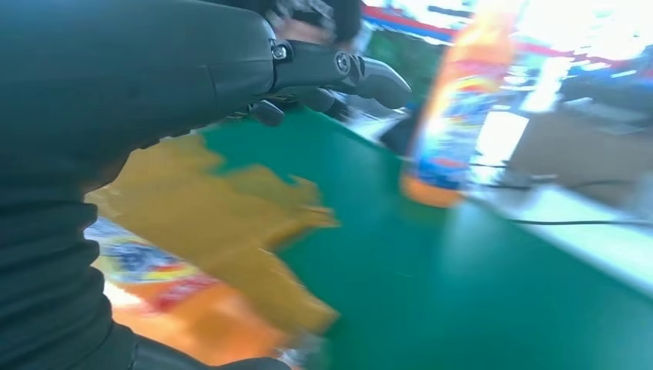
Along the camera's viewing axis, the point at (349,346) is 27.4cm out.
